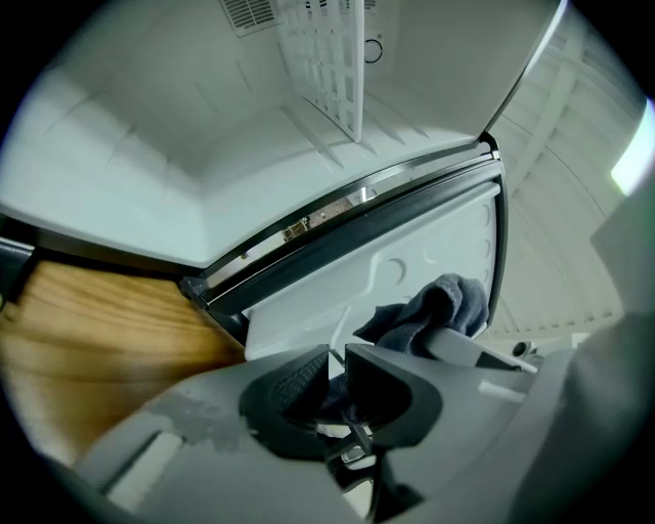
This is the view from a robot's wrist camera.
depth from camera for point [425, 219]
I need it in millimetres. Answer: 142 mm
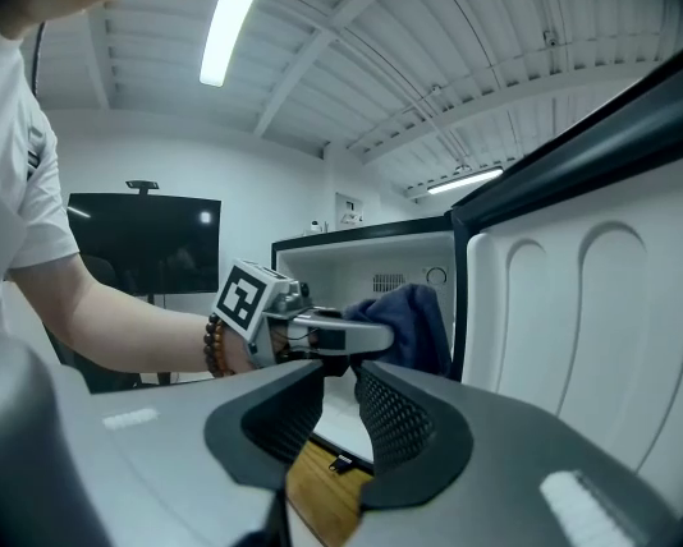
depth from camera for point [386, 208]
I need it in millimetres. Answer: 3186 mm
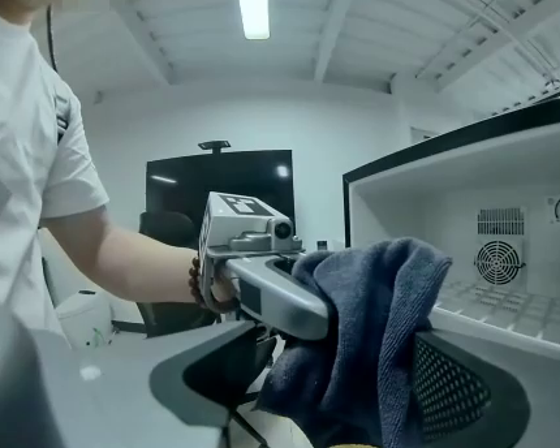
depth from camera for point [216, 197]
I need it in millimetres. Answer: 212 mm
